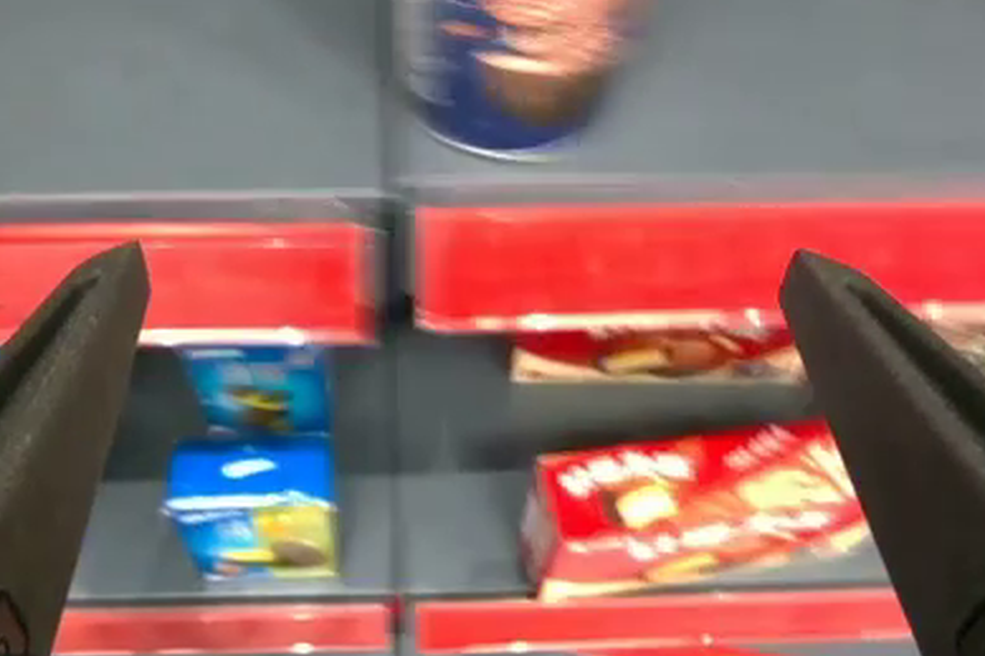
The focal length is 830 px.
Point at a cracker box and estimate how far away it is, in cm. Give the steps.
Position in the image: (249, 505)
Opposite edges: (165, 512), (332, 505)
Size in pixels = sqrt((332 - 165)^2 + (512 - 505)^2) = 167 px
Physical size ≈ 9.5 cm
Depth = focal length * physical size / size in pixels = 830 * 9.5 / 167 = 47.2 cm
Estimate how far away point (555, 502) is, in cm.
48.9
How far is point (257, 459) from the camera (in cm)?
48.7
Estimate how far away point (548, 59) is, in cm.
23.5
